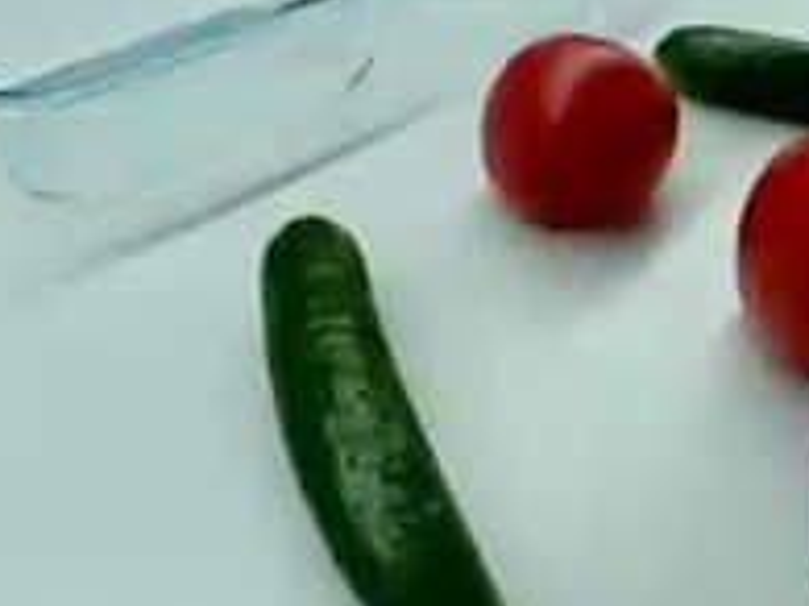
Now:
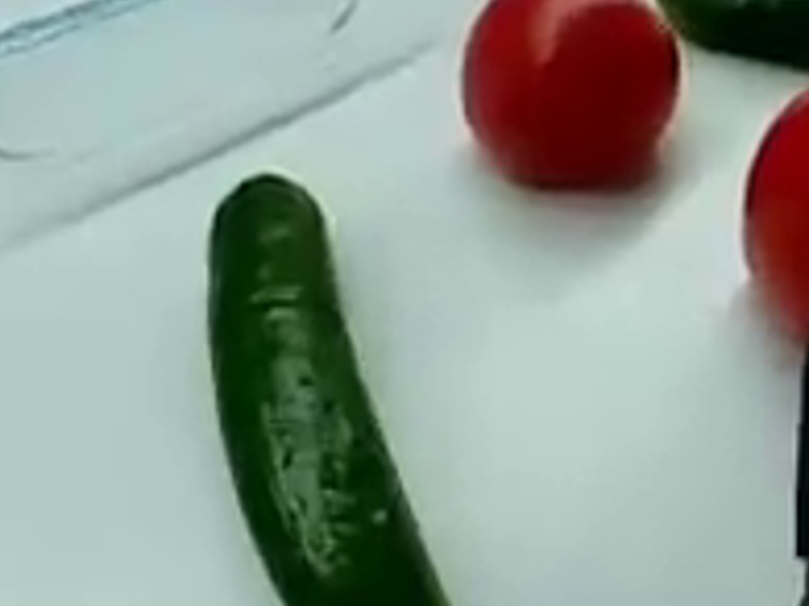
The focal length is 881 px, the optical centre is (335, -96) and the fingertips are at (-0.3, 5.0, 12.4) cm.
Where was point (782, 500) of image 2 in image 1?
[795, 507]
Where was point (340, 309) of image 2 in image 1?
[383, 335]
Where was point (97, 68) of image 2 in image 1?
[132, 117]
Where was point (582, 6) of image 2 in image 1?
[591, 66]
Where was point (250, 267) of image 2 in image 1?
[301, 299]
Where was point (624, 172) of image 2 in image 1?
[625, 215]
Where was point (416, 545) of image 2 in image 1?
[464, 534]
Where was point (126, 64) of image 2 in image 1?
[160, 114]
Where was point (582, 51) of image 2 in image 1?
[591, 108]
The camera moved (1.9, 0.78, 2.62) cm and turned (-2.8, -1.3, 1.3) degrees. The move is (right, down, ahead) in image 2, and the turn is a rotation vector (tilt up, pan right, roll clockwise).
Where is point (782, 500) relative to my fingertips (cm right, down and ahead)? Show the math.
In image 1: (795, 507)
Lens distortion: too large to triangulate
Depth by eye ≈ 14.3 cm
Right of the camera ≈ 9.9 cm
Down from the camera ≈ 13.2 cm
From the fingertips = (right, down, depth) - fingertips = (9.9, 13.2, 14.3) - (-0.3, 5.0, 12.4) = (10.2, 8.2, 1.9) cm
Between the fingers? no
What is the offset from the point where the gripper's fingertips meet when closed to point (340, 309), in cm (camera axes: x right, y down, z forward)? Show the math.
In image 1: (383, 335)
Lens distortion: too large to triangulate
Depth by eye ≈ 19.3 cm
Right of the camera ≈ 0.1 cm
Down from the camera ≈ 9.6 cm
From the fingertips = (right, down, depth) - fingertips = (0.1, 9.6, 19.3) - (-0.3, 5.0, 12.4) = (0.4, 4.6, 6.9) cm
Between the fingers? no
